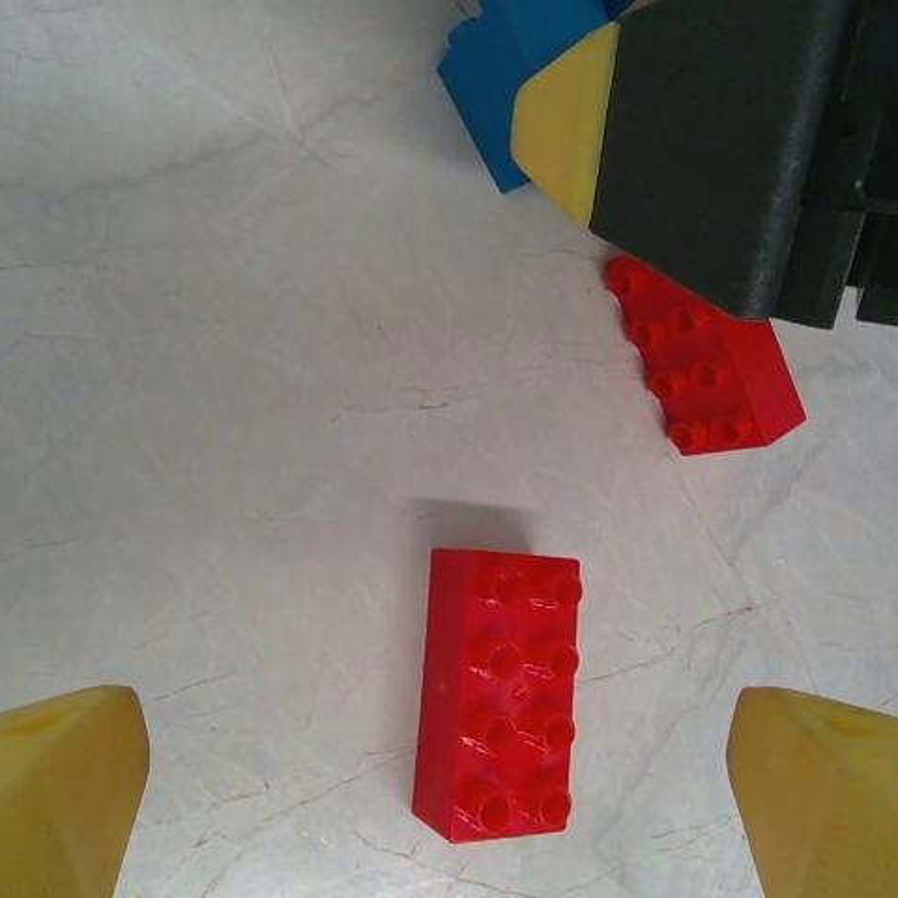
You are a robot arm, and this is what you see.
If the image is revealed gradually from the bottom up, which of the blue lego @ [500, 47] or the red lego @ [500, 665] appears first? the red lego
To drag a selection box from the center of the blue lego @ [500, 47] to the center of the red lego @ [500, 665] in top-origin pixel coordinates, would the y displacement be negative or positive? positive
